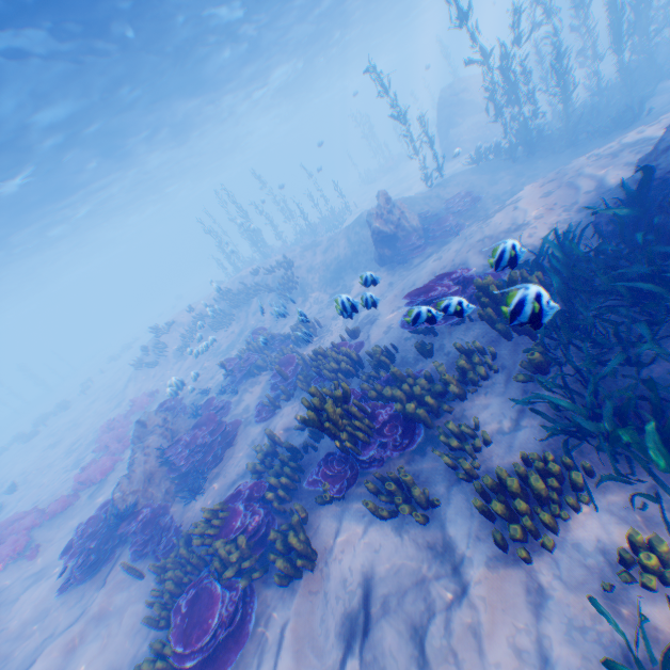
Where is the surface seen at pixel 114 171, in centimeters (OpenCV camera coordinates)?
(-1696, -1262, 2650)

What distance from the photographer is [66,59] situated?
12403mm

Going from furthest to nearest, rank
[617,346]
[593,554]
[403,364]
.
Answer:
[403,364], [617,346], [593,554]

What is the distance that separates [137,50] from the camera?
14487mm

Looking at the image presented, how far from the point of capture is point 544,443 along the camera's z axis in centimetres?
505

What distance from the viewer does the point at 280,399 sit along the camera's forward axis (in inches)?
447

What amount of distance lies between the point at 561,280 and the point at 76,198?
33343mm

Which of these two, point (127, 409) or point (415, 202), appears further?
point (127, 409)

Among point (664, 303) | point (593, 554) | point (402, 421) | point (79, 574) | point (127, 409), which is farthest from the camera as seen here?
point (127, 409)

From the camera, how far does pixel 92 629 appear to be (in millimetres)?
7598

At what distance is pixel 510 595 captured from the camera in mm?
4219

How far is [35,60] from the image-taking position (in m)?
11.6

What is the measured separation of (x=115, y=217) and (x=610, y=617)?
2024 inches

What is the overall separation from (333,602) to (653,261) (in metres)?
7.03

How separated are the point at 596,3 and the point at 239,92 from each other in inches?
1301

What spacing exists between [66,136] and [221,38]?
30.7 feet

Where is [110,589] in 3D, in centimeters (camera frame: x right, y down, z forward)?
(-553, 628, 844)

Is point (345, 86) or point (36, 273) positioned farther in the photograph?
point (345, 86)

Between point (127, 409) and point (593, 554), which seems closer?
point (593, 554)

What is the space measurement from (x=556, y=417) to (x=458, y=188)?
46.6 feet

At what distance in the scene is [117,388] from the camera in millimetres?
25965

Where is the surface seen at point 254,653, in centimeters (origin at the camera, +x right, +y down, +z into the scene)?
(-129, 512, 548)

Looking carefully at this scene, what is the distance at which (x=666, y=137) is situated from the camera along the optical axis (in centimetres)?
620
